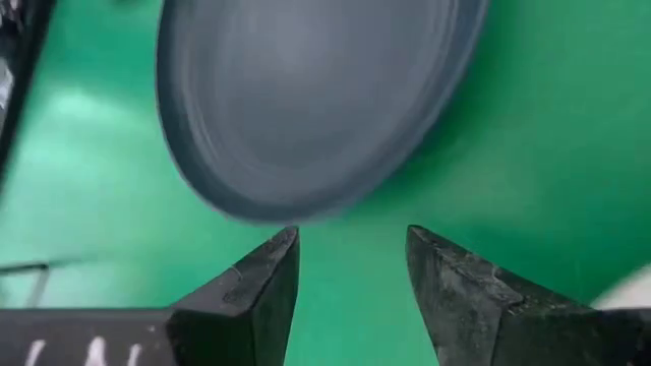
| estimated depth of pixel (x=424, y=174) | 14.8 cm |
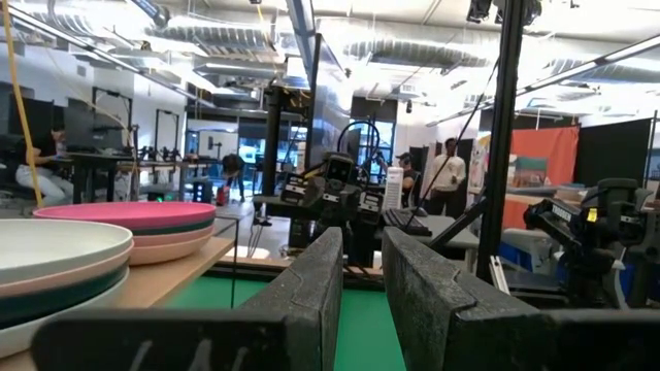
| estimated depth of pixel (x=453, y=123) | 562.1 cm |
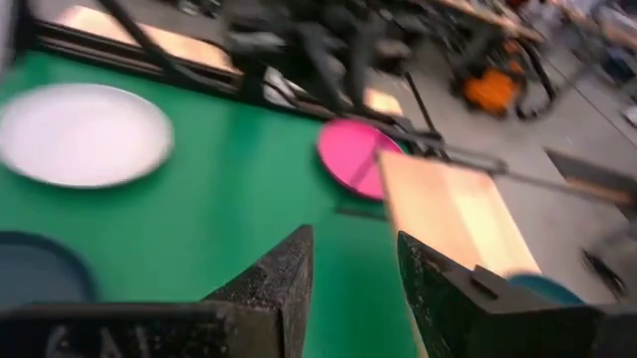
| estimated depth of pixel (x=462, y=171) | 46.2 cm |
